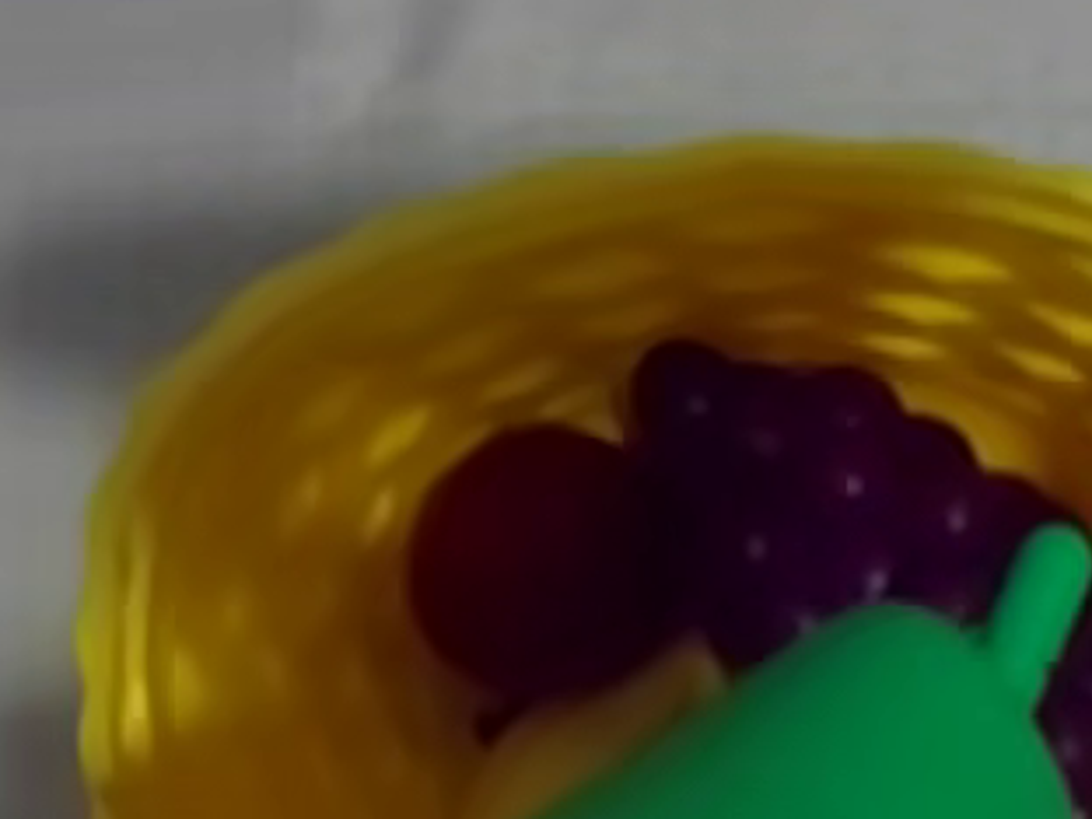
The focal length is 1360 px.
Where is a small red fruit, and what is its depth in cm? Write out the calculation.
Pixel: (516, 558)
Opposite edges: (488, 439), (573, 695)
Size in the image = √((573 − 488)² + (695 − 439)²) = 270 px
Actual size ≈ 5.0 cm
Distance = focal length × actual size / size in the image = 1360 × 5.0 / 270 = 25.2 cm
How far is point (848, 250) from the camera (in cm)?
19.7
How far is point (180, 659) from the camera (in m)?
0.19
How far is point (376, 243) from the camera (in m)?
0.18
